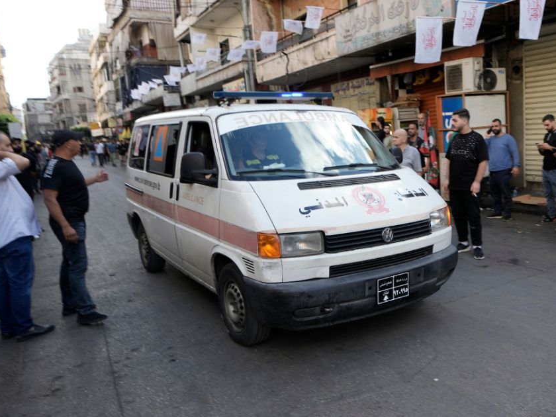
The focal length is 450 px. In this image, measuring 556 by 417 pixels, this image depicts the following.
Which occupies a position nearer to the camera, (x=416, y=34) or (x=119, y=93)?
(x=416, y=34)

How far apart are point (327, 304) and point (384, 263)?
62 cm

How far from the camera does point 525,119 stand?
10.9 metres

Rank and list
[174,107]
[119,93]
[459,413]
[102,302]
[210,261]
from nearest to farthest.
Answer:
1. [459,413]
2. [210,261]
3. [102,302]
4. [174,107]
5. [119,93]

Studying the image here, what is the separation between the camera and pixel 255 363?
3567mm

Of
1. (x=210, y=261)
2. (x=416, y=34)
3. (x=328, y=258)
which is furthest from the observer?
(x=416, y=34)

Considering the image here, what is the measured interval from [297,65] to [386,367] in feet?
45.9

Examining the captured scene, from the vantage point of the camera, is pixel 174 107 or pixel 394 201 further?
pixel 174 107

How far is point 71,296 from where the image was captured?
463cm

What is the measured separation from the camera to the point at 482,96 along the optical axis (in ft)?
34.9

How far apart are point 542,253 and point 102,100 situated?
58.2 metres

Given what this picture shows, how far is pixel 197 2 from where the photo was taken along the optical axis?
2362 cm

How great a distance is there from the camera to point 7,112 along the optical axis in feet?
165

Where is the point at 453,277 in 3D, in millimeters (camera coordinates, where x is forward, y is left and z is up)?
(5470, -2040, -804)

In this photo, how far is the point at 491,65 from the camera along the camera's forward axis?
11.1 m

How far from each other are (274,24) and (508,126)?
11543 millimetres

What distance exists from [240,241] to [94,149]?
31.0m

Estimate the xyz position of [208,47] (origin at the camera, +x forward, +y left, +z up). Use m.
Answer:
(26.31, 4.14, 9.51)

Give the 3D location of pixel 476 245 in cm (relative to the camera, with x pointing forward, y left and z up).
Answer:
(618, -261, -48)

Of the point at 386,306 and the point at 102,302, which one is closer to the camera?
the point at 386,306

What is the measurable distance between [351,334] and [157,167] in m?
2.97

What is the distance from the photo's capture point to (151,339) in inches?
160

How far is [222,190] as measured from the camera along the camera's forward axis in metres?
3.88
